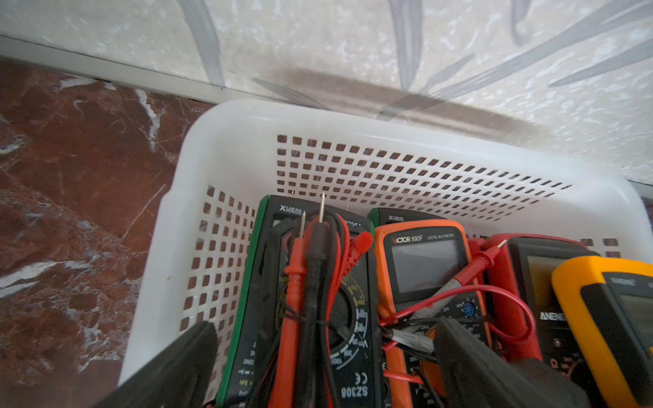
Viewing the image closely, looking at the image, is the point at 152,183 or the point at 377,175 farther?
the point at 152,183

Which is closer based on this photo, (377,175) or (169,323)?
(169,323)

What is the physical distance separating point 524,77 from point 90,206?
0.420 m

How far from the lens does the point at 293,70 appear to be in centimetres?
24.1

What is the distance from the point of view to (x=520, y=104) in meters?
0.249

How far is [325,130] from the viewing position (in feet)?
0.500

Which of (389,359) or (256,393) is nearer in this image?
(256,393)

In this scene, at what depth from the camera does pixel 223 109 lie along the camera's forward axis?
139 millimetres

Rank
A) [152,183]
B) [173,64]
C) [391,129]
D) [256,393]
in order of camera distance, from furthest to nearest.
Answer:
[173,64]
[152,183]
[391,129]
[256,393]

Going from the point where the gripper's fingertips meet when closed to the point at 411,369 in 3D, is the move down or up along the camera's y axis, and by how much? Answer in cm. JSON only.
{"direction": "down", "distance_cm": 5.4}

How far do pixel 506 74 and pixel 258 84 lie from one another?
25.3 centimetres

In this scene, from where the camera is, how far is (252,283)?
14.3 cm

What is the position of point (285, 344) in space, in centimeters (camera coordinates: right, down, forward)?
(-1.6, 5.5, 9.6)

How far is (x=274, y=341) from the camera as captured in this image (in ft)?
0.340

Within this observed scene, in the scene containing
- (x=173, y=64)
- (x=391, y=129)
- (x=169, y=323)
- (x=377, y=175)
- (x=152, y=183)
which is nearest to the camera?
(x=169, y=323)

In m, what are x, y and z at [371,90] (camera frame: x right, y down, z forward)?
(0.052, -0.117, 0.253)

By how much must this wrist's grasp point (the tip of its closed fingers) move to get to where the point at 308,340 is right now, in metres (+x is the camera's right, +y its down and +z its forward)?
(-0.007, 0.004, 0.001)

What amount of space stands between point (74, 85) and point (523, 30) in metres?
0.405

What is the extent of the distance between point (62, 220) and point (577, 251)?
439 millimetres

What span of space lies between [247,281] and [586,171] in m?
0.272

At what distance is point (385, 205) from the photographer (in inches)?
9.40

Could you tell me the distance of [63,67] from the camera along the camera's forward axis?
0.235 m

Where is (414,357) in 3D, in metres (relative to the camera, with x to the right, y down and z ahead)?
(0.061, 0.098, 0.156)

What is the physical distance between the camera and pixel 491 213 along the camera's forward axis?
245 millimetres

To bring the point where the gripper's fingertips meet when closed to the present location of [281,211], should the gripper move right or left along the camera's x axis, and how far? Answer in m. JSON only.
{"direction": "left", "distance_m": 0.030}

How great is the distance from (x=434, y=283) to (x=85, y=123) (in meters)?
0.343

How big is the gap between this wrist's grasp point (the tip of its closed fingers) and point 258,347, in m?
0.062
